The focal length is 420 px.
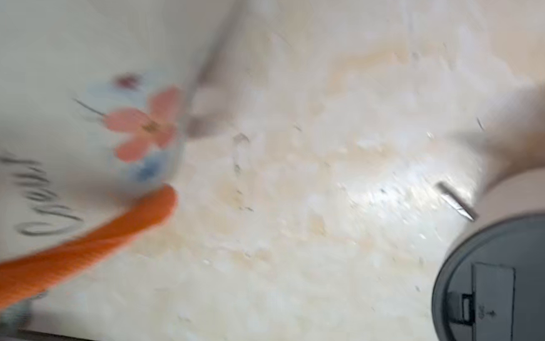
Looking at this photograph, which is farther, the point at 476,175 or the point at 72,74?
the point at 476,175

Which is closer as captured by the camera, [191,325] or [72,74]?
[72,74]

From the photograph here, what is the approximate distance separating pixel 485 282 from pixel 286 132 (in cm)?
15.2

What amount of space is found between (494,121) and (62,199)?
201 mm

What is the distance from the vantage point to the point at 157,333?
0.470m

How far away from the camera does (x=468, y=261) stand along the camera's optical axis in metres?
0.163

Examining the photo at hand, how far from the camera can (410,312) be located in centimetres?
27.3

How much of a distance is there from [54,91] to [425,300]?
8.68 inches

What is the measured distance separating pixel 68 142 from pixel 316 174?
134 mm

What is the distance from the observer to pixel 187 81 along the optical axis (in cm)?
20.1

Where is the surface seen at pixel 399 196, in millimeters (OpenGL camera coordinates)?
(77, -14, -244)

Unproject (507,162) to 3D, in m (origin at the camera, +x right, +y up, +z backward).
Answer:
(0.122, 0.004, -0.198)

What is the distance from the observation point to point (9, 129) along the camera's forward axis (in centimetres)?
17.7

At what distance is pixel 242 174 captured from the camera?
311 millimetres

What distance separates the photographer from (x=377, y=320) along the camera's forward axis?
29.3cm

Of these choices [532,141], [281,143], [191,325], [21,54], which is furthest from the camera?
[191,325]

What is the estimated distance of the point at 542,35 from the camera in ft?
0.555

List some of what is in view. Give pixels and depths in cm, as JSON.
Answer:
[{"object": "beige marbled worktop", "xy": [371, 39], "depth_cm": 21.9}]
